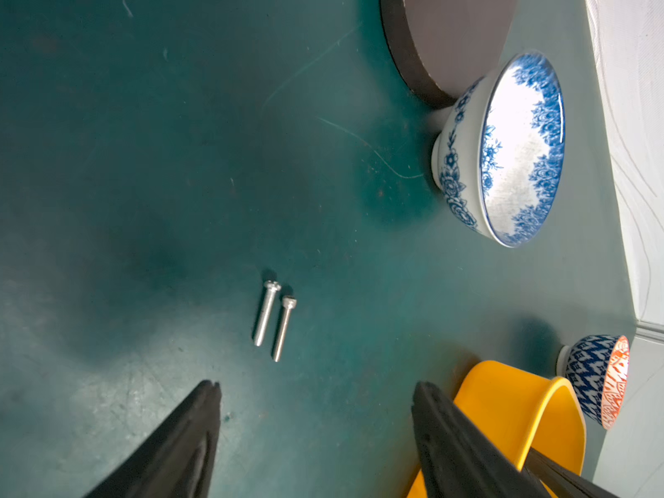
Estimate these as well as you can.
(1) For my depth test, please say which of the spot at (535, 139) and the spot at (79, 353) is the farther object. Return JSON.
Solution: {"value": "spot at (535, 139)"}
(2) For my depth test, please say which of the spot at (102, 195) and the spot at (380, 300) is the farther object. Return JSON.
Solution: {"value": "spot at (380, 300)"}
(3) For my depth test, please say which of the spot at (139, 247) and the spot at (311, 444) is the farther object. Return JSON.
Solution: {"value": "spot at (311, 444)"}
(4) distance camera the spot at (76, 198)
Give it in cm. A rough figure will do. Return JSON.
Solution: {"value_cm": 10}
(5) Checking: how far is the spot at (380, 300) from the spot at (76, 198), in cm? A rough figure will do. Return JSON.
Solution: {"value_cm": 17}
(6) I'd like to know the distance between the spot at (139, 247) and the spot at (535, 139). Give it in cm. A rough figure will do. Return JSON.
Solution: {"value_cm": 27}
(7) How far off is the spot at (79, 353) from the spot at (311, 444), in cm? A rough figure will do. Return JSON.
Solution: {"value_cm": 14}
